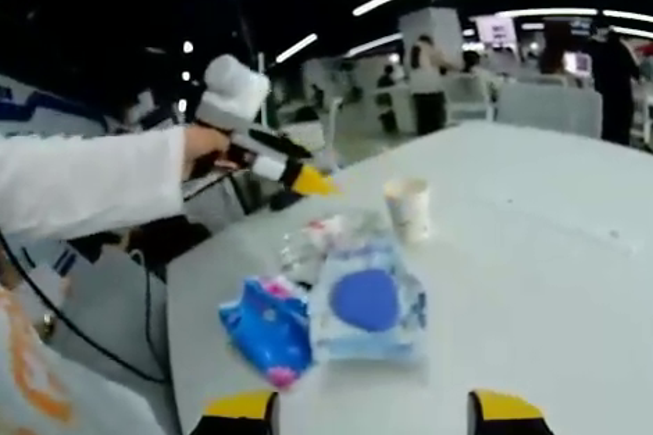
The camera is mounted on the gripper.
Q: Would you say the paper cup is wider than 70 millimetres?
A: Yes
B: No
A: B
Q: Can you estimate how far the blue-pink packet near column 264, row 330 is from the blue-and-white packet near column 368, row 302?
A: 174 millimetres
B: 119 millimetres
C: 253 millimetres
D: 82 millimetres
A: B
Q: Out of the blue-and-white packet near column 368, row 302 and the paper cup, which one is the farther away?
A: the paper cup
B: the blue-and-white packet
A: A
